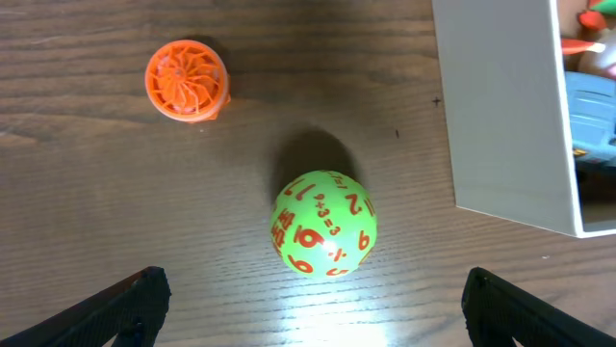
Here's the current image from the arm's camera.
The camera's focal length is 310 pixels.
(1) i need the depth for the container seen at (500, 115)
[mm]
Solution: Estimated at 171 millimetres.
(2) i need the depth for the green numbered ball seen at (323, 225)
[mm]
Solution: Estimated at 166 millimetres.
(3) i need the depth for the spot at (470, 205)
[mm]
Solution: Estimated at 217 millimetres.
(4) i need the depth for the spot at (46, 215)
[mm]
Solution: Estimated at 220 millimetres.
